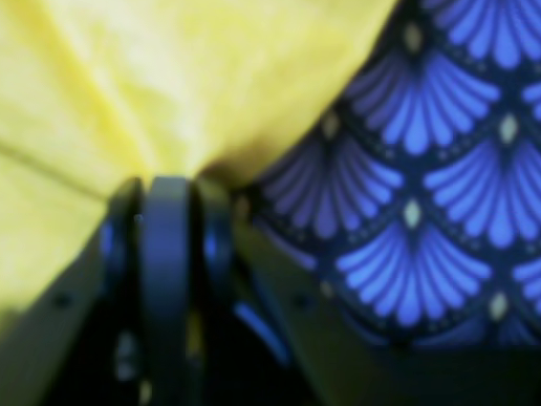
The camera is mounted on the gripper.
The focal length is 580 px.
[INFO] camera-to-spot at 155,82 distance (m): 0.124
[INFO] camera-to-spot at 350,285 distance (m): 0.141
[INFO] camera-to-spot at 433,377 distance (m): 0.143
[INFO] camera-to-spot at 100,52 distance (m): 0.127
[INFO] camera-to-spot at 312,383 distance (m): 0.067
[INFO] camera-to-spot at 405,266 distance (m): 0.142
